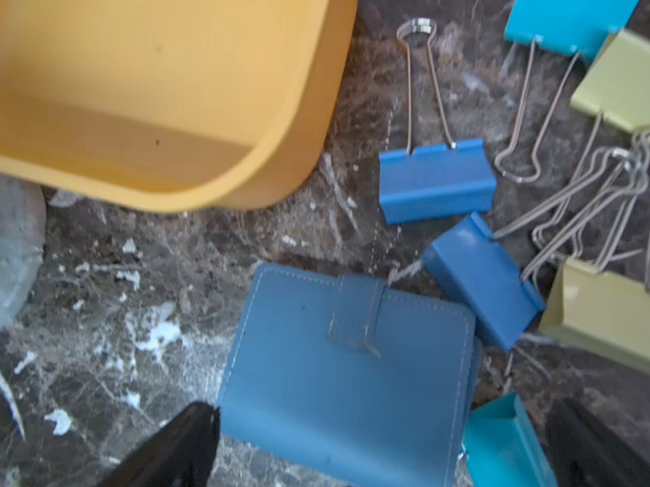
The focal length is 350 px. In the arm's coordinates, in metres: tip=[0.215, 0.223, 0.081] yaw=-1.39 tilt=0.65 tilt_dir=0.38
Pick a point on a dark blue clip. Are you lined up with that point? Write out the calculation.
Dark blue clip: pixel (435, 181)
Spot straight below the gripper: (395, 380)
Error right in the image ≈ 0.017 m
Error up in the image ≈ 0.077 m
Image right, in the arm's axes = (cos(yaw), sin(yaw)) = (cos(-1.39), sin(-1.39)) = (0.180, -0.984)
Image up, in the arm's axes = (-sin(yaw), cos(yaw)) = (0.984, 0.180)
Move = error right × image right + error up × image up = 0.017 × (0.180, -0.984) + 0.077 × (0.984, 0.180) = (0.079, -0.003) m
New position = tip + move = (0.215, 0.223) + (0.079, -0.003) = (0.294, 0.220) m
Distance to move = √(0.079² + (-0.003)²) = 0.079 m
Lined up (within 0.02 m)? 0.079 ≥ 0.02, so no
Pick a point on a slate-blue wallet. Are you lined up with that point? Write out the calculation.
Slate-blue wallet: pixel (347, 368)
Spot straight below the gripper: (395, 380)
Error right in the image ≈ -0.020 m
Error up in the image ≈ 0.003 m
Image right, in the arm's axes = (cos(yaw), sin(yaw)) = (cos(-1.39), sin(-1.39)) = (0.180, -0.984)
Image up, in the arm's axes = (-sin(yaw), cos(yaw)) = (0.984, 0.180)
Move = error right × image right + error up × image up = -0.020 × (0.180, -0.984) + 0.003 × (0.984, 0.180) = (-0.001, 0.020) m
New position = tip + move = (0.215, 0.223) + (-0.001, 0.020) = (0.214, 0.243) m
Distance to move = √((-0.001)² + 0.020²) = 0.02002 m
Lined up (within 0.02 m)? 0.02002 ≥ 0.02, so no
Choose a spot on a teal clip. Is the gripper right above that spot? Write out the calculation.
Teal clip: pixel (507, 454)
Spot straight below the gripper: (395, 380)
Error right in the image ≈ 0.044 m
Error up in the image ≈ -0.026 m
Image right, in the arm's axes = (cos(yaw), sin(yaw)) = (cos(-1.39), sin(-1.39)) = (0.180, -0.984)
Image up, in the arm's axes = (-sin(yaw), cos(yaw)) = (0.984, 0.180)
Move = error right × image right + error up × image up = 0.044 × (0.180, -0.984) + (-0.026) × (0.984, 0.180) = (-0.018, -0.048) m
New position = tip + move = (0.215, 0.223) + (-0.018, -0.048) = (0.197, 0.175) m
Distance to move = √((-0.018)² + (-0.048)²) = 0.051 m
Lined up (within 0.02 m)? 0.051 ≥ 0.02, so no
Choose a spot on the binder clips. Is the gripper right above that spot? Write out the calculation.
Binder clips: pixel (635, 316)
Spot straight below the gripper: (395, 380)
Error right in the image ≈ 0.095 m
Error up in the image ≈ 0.024 m
Image right, in the arm's axes = (cos(yaw), sin(yaw)) = (cos(-1.39), sin(-1.39)) = (0.180, -0.984)
Image up, in the arm's axes = (-sin(yaw), cos(yaw)) = (0.984, 0.180)
Move = error right × image right + error up × image up = 0.095 × (0.180, -0.984) + 0.024 × (0.984, 0.180) = (0.041, -0.089) m
New position = tip + move = (0.215, 0.223) + (0.041, -0.089) = (0.256, 0.134) m
Distance to move = √(0.041² + (-0.089)²) = 0.098 m
Lined up (within 0.02 m)? 0.098 ≥ 0.02, so no
